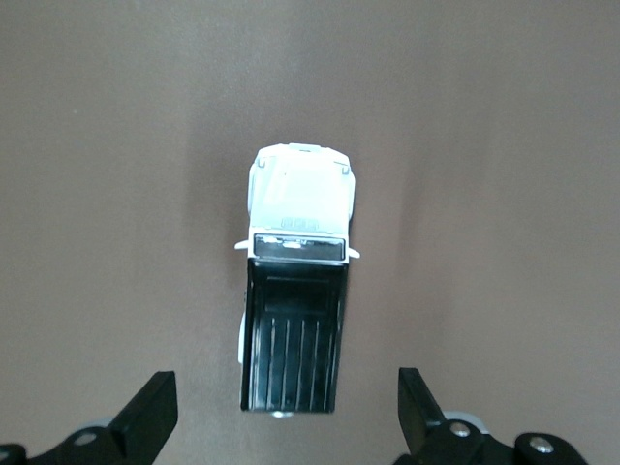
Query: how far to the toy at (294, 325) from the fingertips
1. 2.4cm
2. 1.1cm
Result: 1
